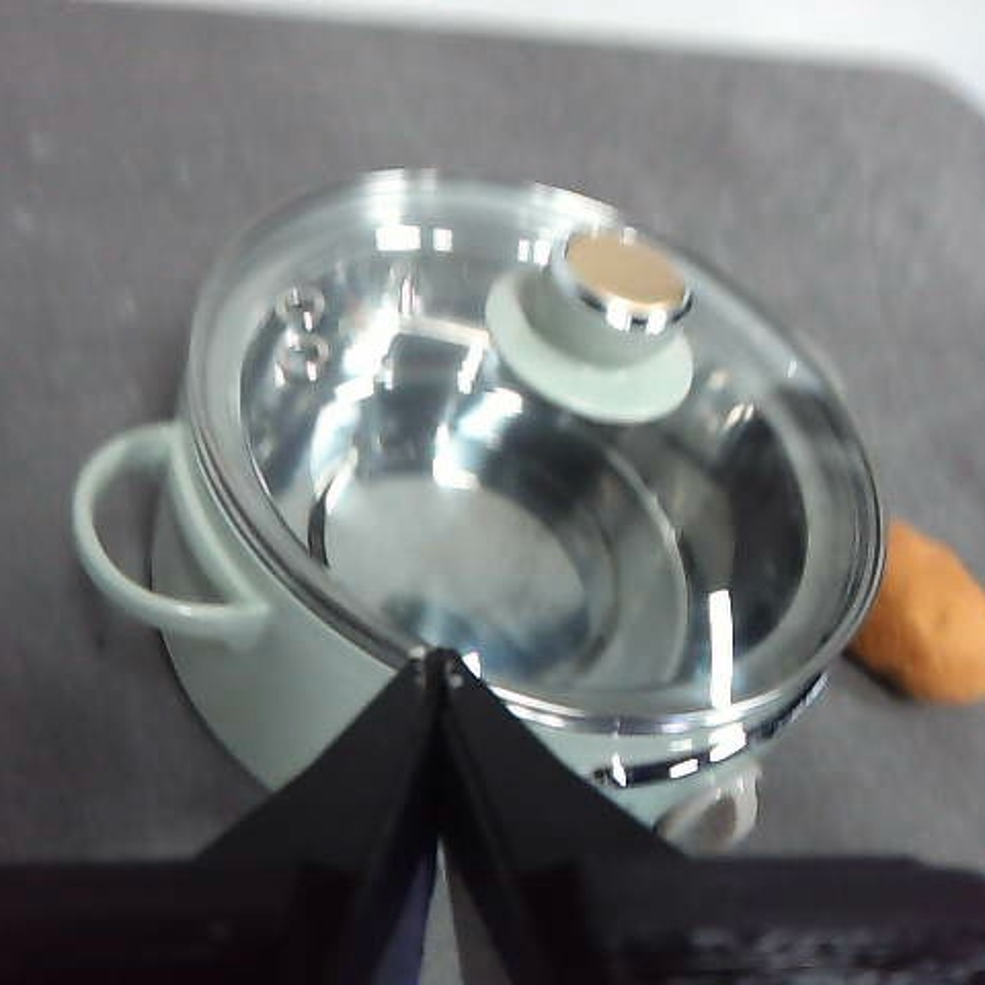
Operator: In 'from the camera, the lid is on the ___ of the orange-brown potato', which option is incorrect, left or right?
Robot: Right.
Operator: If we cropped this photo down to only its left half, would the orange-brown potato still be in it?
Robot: No.
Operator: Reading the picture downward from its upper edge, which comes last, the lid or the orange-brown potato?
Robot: The orange-brown potato.
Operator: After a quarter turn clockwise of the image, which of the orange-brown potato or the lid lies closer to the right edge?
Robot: The lid.
